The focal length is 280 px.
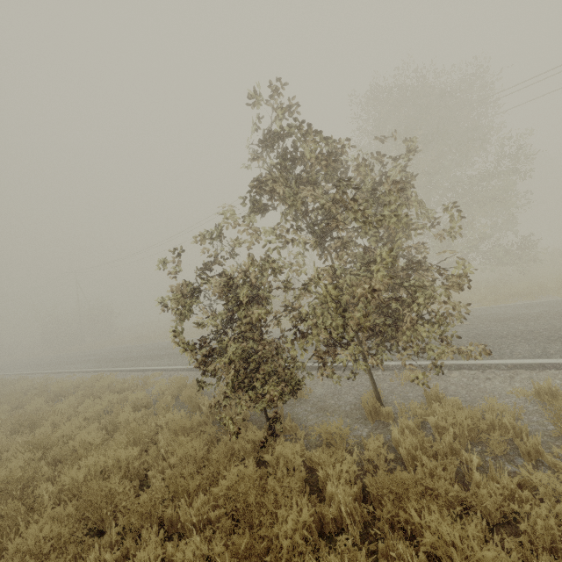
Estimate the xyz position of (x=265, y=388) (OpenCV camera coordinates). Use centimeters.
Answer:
(-26, 183, 478)

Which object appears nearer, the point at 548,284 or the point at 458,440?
the point at 458,440

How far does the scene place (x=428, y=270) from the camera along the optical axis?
5383mm

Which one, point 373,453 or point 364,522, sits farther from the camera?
point 373,453

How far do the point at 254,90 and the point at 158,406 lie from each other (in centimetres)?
749

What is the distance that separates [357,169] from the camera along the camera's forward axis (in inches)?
205

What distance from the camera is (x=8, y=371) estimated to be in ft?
84.3

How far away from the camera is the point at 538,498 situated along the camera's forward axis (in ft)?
9.88

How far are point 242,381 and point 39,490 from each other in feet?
13.6

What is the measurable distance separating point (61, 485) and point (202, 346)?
136 inches

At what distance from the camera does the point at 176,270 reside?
4660 millimetres

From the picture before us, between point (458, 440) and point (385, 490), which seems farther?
point (458, 440)

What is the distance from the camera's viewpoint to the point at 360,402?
239 inches

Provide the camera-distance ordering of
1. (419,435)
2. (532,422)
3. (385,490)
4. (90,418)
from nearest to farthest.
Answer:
(385,490) → (419,435) → (532,422) → (90,418)

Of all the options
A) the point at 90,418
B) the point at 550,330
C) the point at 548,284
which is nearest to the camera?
the point at 550,330

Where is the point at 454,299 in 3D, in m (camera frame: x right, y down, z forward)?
(9.30, 0.96, 15.06)

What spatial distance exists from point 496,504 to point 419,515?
0.82 m

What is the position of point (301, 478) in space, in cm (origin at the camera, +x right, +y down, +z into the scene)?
(28, 271, 387)

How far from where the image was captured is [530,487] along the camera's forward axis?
3.11 meters

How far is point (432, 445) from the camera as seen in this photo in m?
4.24

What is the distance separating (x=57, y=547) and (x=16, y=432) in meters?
7.99
